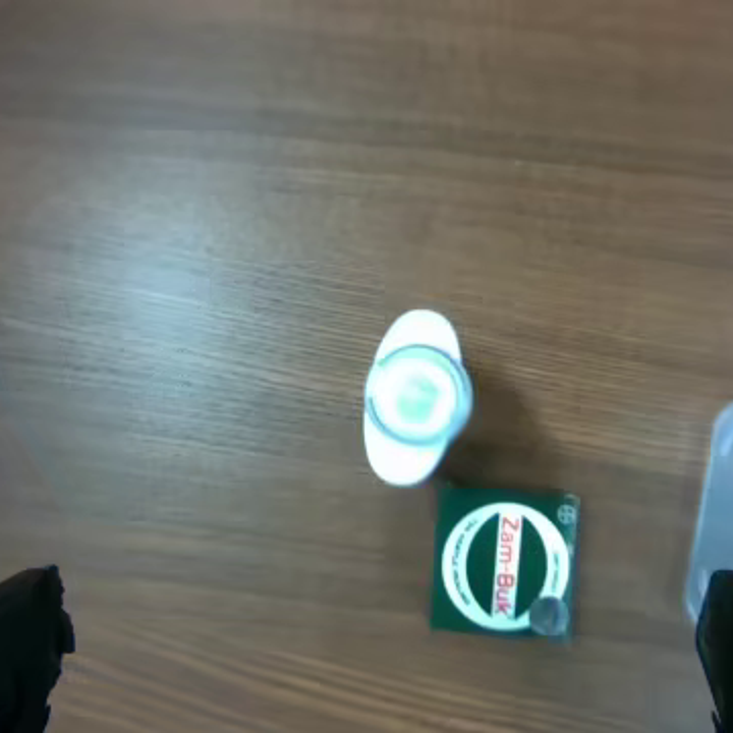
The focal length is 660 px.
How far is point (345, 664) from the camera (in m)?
0.315
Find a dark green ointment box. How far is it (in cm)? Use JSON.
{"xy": [503, 532], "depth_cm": 29.0}
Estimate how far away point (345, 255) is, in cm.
32.7
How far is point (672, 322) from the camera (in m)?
0.320
